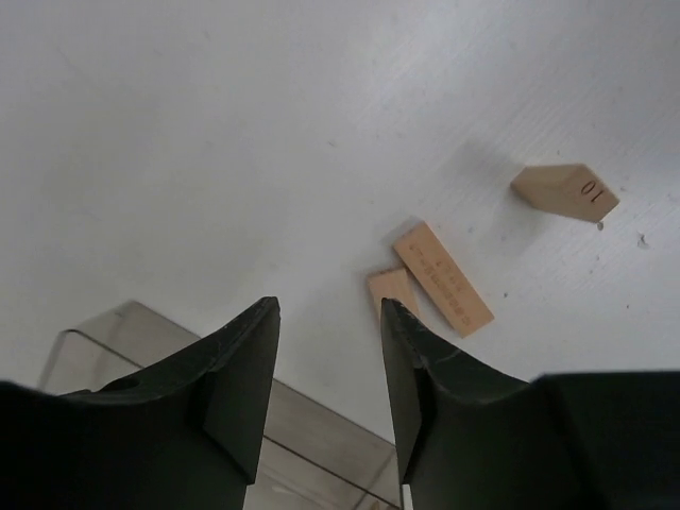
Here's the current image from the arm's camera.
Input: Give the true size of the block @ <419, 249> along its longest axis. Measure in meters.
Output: 0.075 m.
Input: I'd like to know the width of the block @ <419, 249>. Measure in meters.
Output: 0.024 m.
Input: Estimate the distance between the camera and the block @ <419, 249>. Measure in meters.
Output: 0.254 m.
